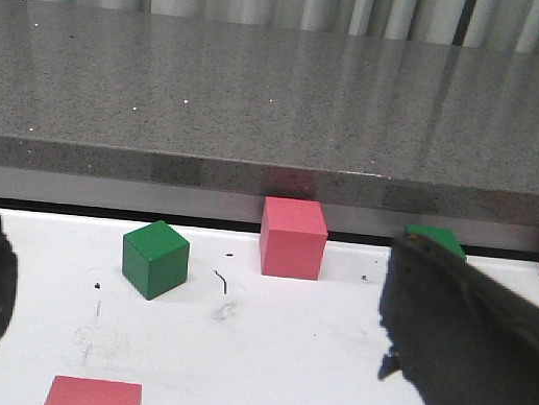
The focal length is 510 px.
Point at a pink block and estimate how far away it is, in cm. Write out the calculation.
Location: (292, 238)
Opposite edges: (289, 277), (297, 199)
Span in the image = √((297 − 289)² + (277 − 199)²) = 78 px
Actual span ≈ 8.3 cm
Depth = focal length × actual span / span in the image = 510 × 8.3 / 78 = 54.3 cm
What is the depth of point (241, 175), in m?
0.572
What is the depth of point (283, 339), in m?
0.466
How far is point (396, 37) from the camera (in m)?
1.135
